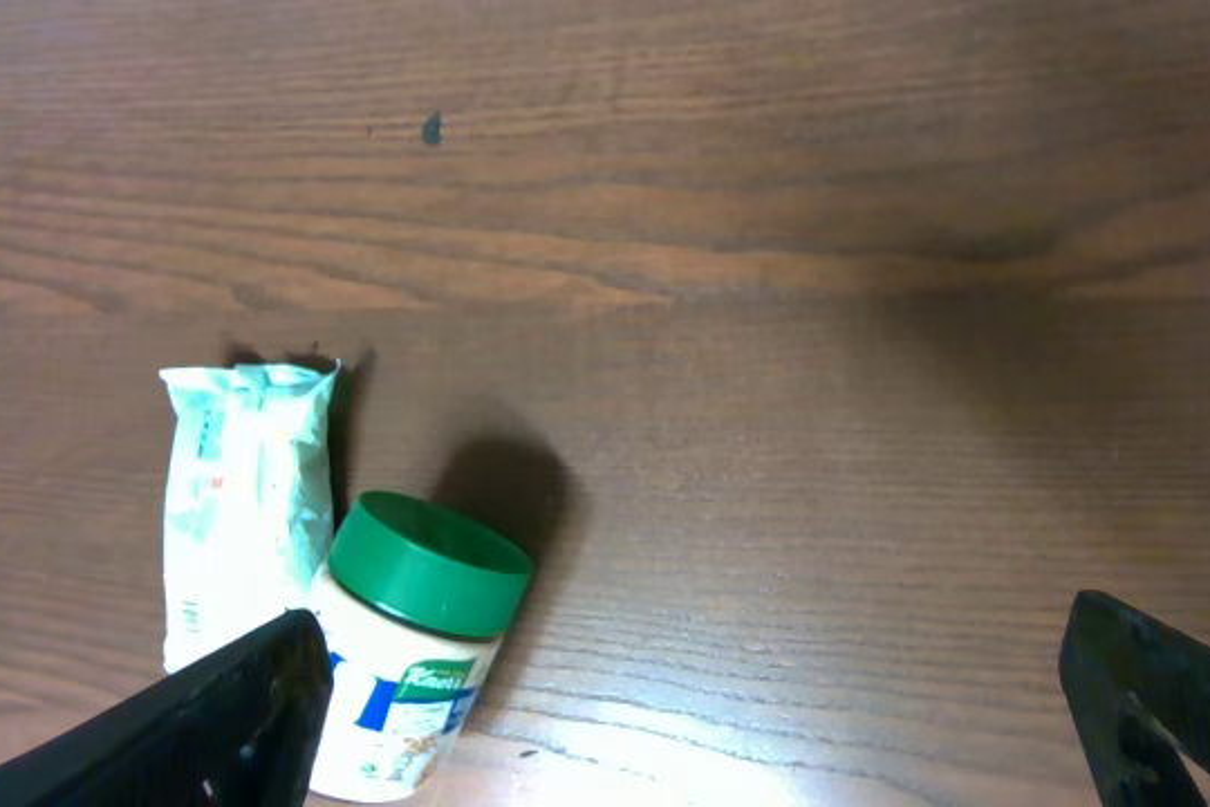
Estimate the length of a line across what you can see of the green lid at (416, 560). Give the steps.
True size ≈ 6.4 cm
Opposite edges: (342, 523), (515, 609)
Size in pixels = √((515 − 342)² + (609 − 523)²) = 193 px
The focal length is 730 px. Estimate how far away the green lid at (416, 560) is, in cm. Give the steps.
Distance from the camera = focal length × true size / size in pixels = 730 × 6.4 / 193 = 24.2 cm
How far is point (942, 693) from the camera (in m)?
0.25
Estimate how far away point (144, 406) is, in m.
0.34
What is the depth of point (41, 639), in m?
0.33
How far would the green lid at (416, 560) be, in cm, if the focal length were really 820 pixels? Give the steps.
Distance from the camera = focal length × true size / size in pixels = 820 × 6.4 / 193 = 27.2 cm
